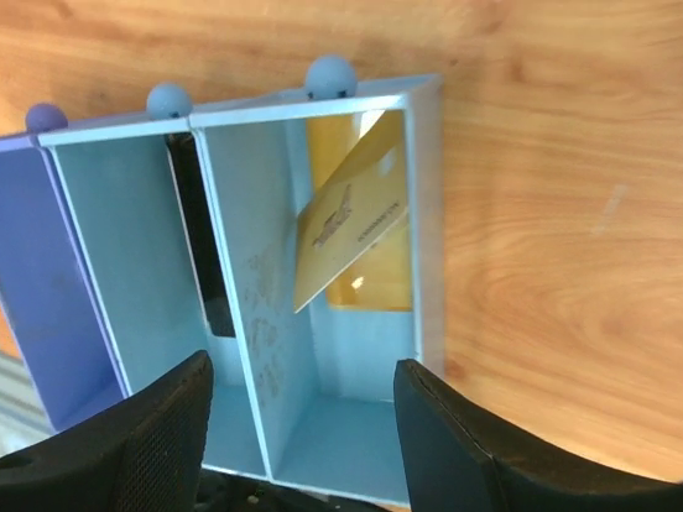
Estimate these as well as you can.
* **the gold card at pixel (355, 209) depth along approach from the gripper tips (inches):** 3.0
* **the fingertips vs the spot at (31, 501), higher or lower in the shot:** higher
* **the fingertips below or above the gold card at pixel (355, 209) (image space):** below
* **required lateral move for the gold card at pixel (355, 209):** right
